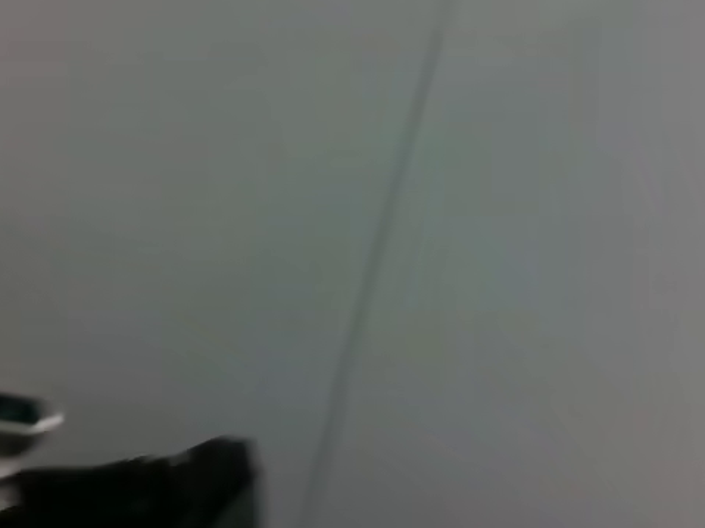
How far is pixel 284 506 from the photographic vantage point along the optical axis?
2.534 ft

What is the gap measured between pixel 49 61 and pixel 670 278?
588mm

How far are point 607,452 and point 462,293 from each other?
0.699 feet

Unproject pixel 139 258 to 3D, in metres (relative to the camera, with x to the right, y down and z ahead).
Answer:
(-0.175, -0.005, 0.735)

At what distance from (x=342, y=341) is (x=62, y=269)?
9.40 inches

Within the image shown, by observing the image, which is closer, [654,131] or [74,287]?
[74,287]

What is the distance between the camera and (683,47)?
2.819 feet

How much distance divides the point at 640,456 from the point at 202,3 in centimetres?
57.4

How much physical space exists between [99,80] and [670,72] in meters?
0.522

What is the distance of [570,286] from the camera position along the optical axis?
0.828 m

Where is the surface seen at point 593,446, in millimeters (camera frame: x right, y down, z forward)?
(228, 173, 840)

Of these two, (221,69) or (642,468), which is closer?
(221,69)

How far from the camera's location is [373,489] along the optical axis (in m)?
0.789

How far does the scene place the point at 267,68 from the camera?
2.455 feet

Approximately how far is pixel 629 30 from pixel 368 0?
255 mm

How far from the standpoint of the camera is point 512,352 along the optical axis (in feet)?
2.675

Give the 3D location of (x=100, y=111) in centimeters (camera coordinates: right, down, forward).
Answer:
(-20.1, -12.2, 72.2)

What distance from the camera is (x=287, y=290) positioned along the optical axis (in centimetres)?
76.3

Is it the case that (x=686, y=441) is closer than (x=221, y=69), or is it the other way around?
(x=221, y=69)

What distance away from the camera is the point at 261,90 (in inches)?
29.46

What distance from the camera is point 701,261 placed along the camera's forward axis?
86.8cm
